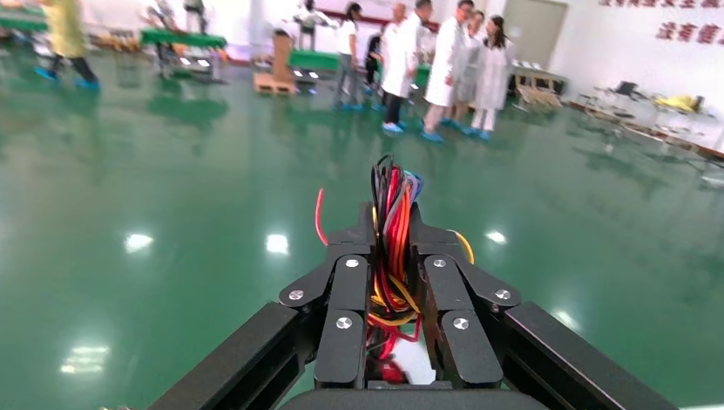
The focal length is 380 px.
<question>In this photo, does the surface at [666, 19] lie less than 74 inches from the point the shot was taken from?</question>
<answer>Nope</answer>
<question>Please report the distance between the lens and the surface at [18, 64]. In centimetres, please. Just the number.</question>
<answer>385</answer>
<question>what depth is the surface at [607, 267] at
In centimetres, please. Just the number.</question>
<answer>235</answer>
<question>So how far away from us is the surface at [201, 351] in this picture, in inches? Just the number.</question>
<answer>59</answer>
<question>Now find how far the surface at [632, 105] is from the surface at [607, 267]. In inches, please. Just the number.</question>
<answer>146</answer>
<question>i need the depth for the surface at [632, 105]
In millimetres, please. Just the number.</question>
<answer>4945</answer>
